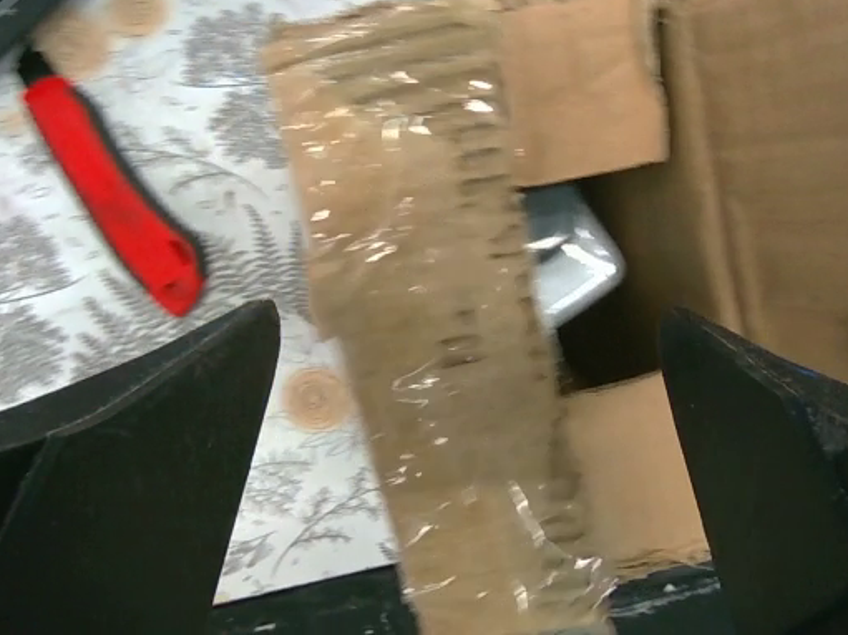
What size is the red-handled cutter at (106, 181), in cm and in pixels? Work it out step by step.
Physical size ≈ 15.6 cm
Edges: (19, 67), (196, 299)
Apparent size = √((196 − 19)² + (299 − 67)²) = 292 px
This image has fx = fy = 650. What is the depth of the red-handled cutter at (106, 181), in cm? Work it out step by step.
Distance = focal length × physical size ÷ apparent size = 650 × 15.6 ÷ 292 = 34.7 cm
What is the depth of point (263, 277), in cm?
37.3
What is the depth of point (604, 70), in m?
0.169
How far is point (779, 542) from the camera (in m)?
0.093
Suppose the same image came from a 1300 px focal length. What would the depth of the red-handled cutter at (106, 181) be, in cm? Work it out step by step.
Distance = focal length × physical size ÷ apparent size = 1300 × 15.6 ÷ 292 = 69.5 cm
